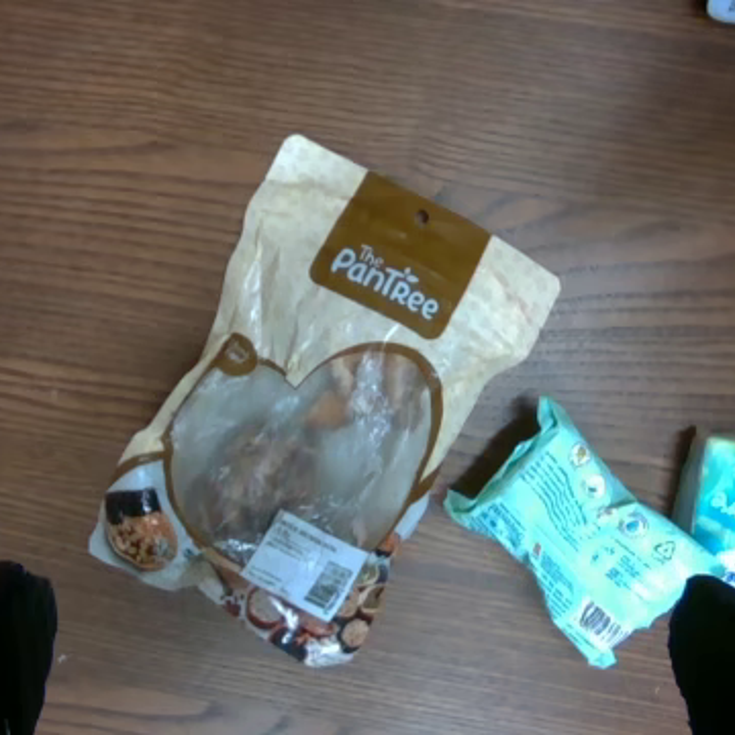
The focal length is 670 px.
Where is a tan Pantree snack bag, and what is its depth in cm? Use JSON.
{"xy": [386, 305], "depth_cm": 30.5}
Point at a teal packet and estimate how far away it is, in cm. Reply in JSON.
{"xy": [609, 554], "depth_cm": 30.9}
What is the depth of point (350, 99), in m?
0.34
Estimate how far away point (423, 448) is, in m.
0.33
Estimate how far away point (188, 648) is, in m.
0.35
